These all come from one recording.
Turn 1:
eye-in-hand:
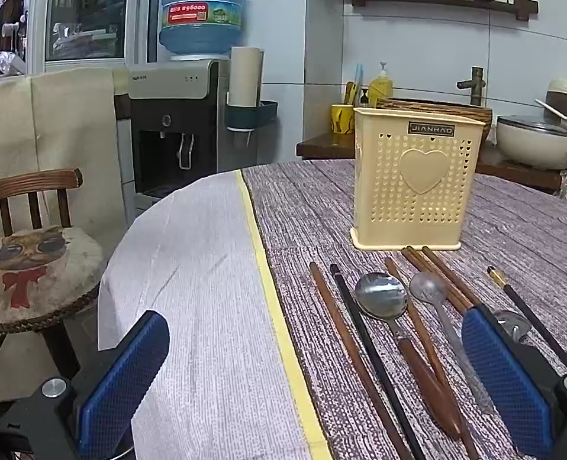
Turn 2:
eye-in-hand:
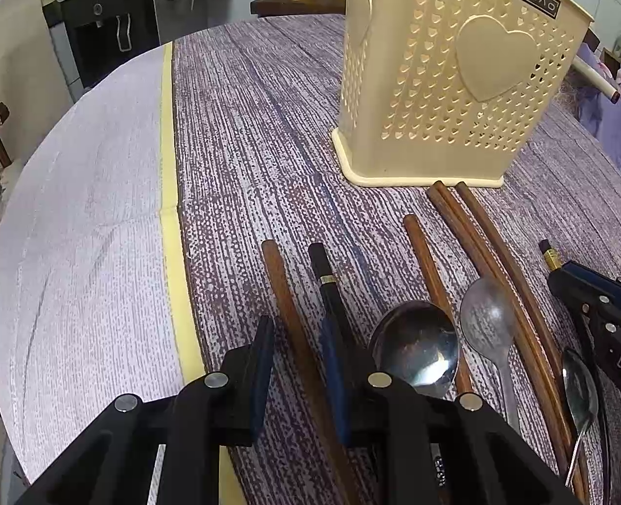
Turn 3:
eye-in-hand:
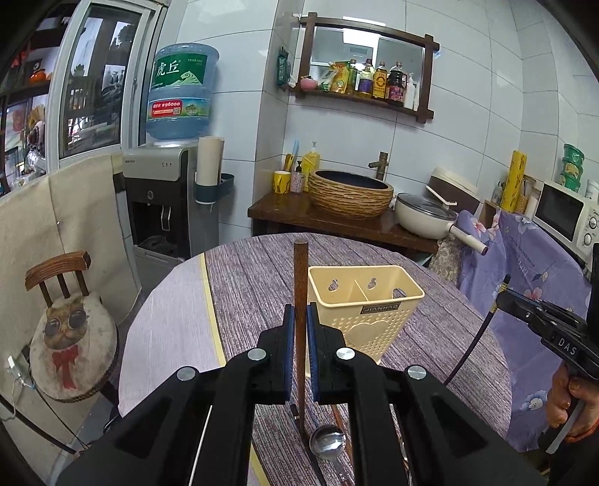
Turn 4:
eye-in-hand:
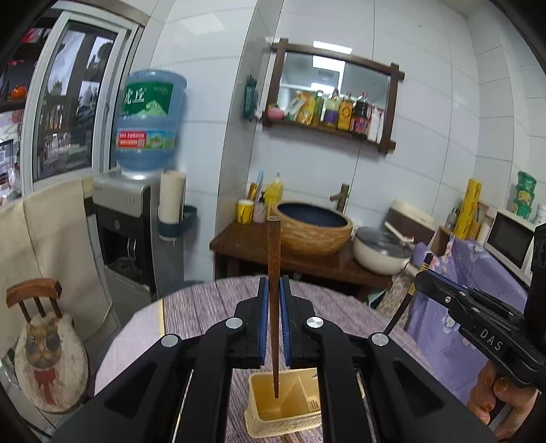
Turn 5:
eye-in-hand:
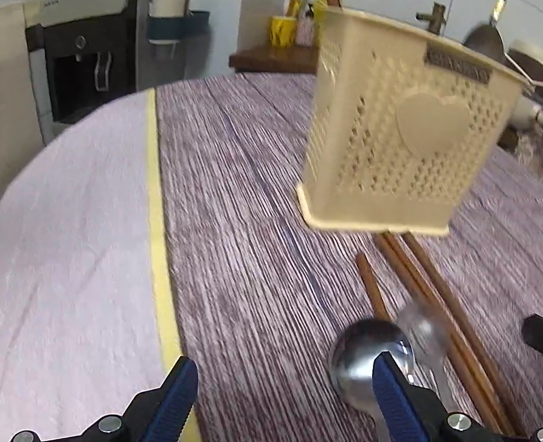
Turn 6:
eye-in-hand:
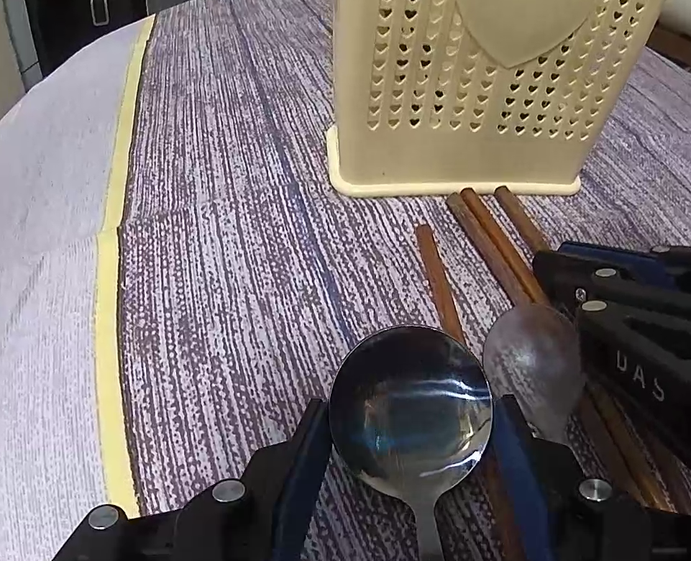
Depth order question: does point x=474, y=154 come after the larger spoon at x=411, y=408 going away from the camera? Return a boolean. true
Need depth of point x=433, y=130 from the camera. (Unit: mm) 177
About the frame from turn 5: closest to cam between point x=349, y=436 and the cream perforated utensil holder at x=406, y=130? point x=349, y=436
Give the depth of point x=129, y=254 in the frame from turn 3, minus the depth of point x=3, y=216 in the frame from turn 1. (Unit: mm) 173
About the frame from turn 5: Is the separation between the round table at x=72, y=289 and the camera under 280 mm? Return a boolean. true
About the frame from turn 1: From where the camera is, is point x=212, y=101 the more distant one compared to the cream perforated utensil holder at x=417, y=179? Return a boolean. true
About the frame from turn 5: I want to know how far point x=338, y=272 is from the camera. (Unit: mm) 207
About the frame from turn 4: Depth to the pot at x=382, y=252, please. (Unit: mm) 732
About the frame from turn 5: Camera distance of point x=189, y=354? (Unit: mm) 152
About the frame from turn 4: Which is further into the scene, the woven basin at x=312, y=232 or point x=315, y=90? point x=315, y=90
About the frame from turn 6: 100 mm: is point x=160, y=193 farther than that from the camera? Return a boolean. true
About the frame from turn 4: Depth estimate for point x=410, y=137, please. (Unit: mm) 938
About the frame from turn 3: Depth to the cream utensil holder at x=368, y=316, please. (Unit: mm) 248
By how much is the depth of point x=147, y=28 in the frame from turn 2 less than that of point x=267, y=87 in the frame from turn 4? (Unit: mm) 502
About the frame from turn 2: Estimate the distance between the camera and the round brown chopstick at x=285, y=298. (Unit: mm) 136
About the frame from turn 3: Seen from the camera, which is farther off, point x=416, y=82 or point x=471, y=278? point x=416, y=82
